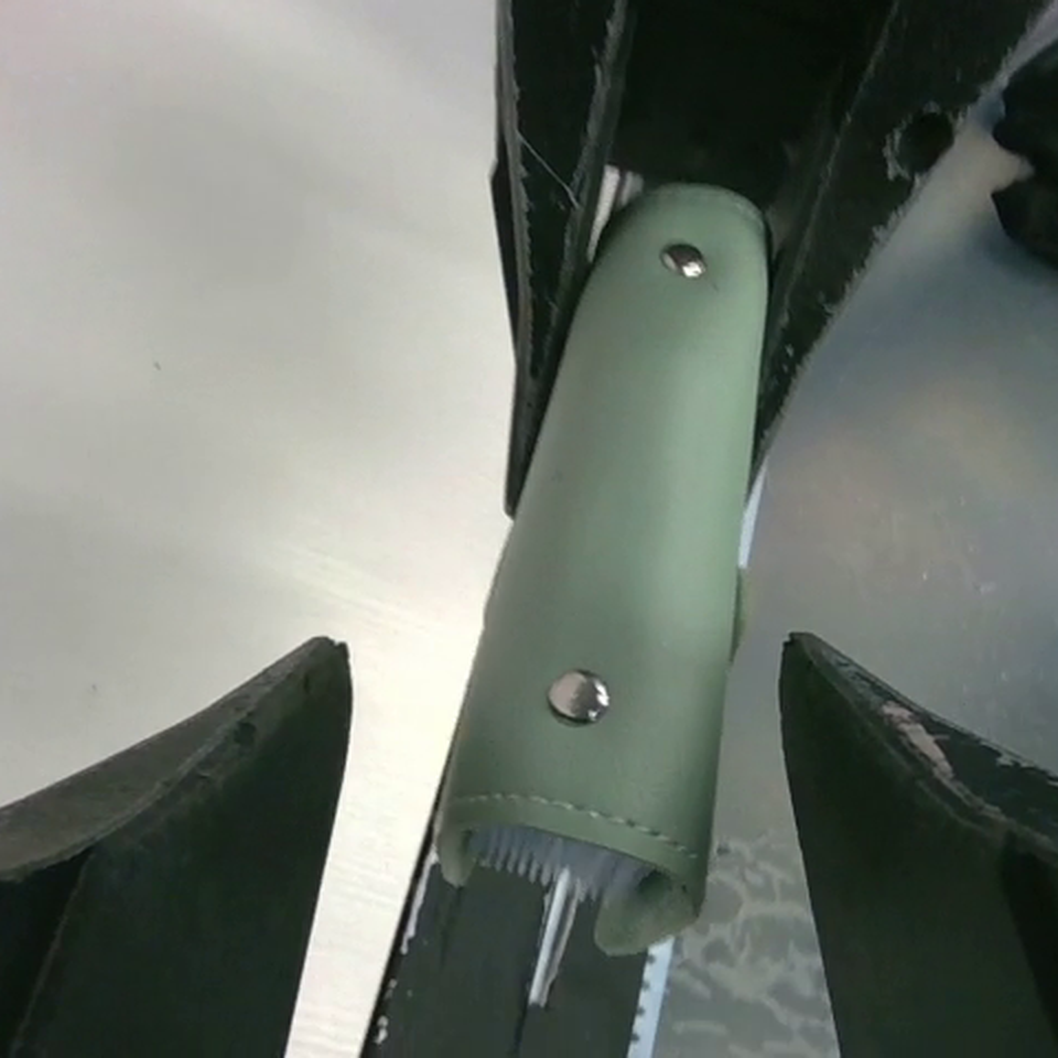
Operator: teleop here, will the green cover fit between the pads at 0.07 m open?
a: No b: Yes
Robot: b: Yes
